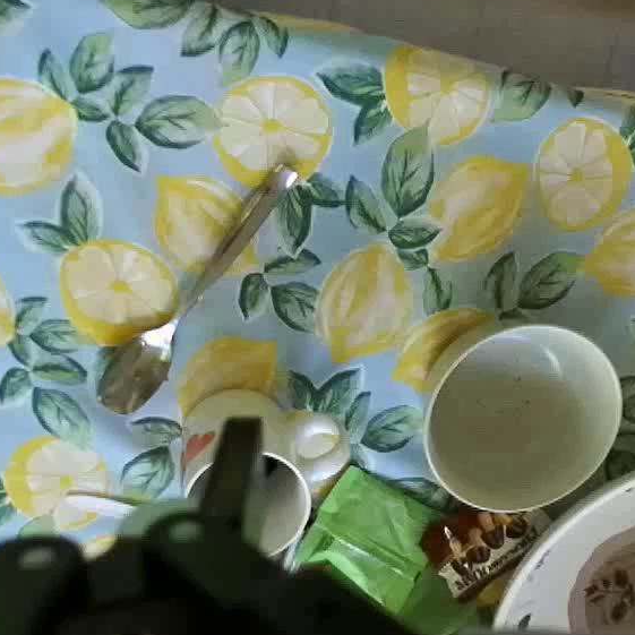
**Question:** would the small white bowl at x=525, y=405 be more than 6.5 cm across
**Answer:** yes

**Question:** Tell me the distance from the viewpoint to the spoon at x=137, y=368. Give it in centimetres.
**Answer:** 56.4 cm

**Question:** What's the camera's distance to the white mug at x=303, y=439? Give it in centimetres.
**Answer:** 58.1 cm

